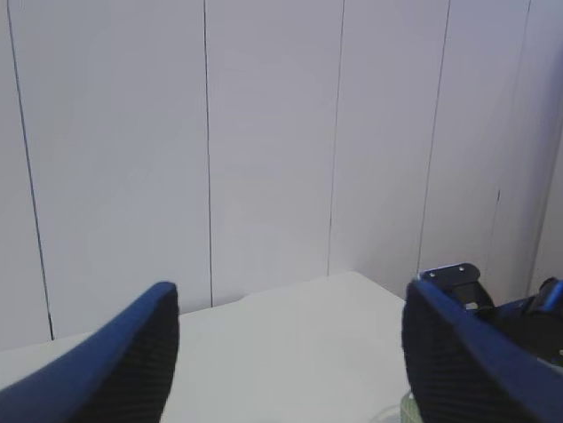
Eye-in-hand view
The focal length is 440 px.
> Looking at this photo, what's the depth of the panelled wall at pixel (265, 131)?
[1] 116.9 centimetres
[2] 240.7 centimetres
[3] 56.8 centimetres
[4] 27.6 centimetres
1
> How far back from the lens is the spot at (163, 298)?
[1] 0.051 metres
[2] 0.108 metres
2
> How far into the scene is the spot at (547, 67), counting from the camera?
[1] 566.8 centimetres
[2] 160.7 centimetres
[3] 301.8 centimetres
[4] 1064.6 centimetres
2
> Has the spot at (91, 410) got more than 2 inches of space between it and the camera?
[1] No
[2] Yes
2
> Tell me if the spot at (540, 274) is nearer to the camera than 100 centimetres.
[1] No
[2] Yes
1
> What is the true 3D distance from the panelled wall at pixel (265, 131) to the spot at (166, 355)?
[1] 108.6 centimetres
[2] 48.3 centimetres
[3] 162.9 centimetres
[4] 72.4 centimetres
1
